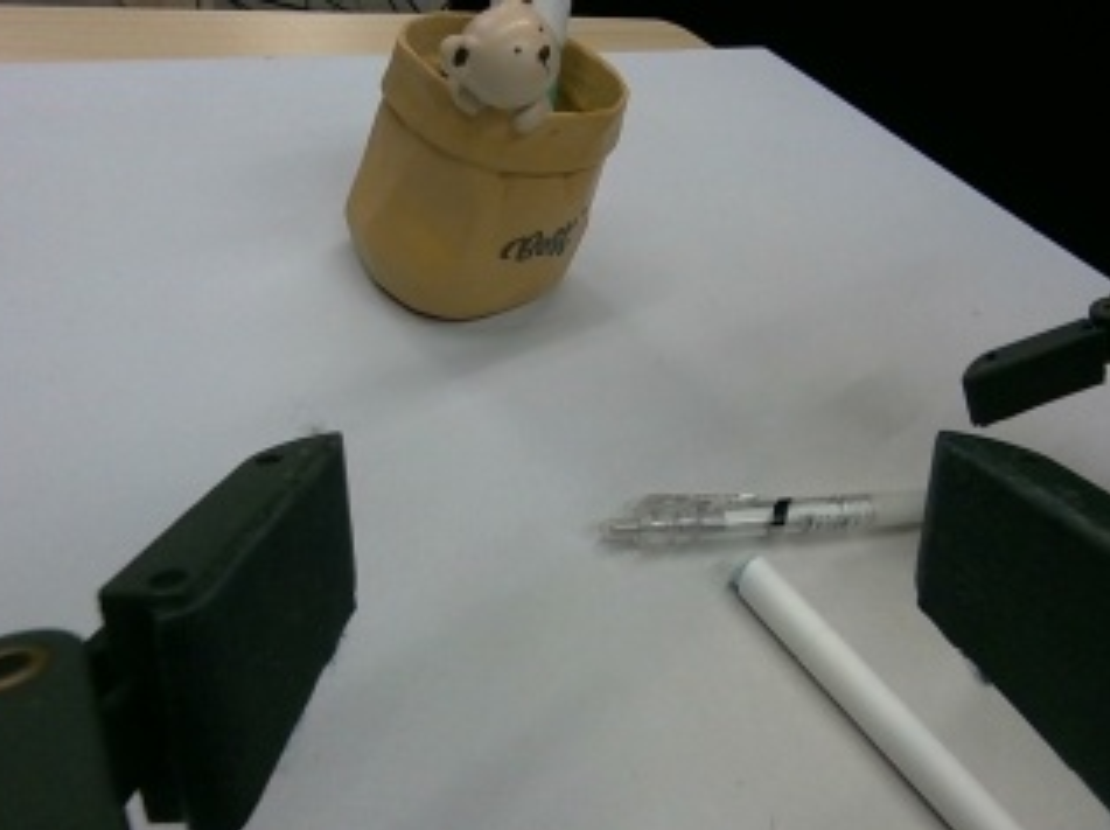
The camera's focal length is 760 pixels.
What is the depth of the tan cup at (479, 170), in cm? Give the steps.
True size ≈ 7.4 cm
Edges: (369, 138), (591, 204)
Apparent size = √((591 − 369)² + (204 − 138)²) = 232 px
Distance from the camera = focal length × true size ÷ apparent size = 760 × 7.4 ÷ 232 = 24.2 cm
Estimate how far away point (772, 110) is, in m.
0.51
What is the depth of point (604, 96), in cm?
25.9
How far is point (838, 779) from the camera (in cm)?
19.0
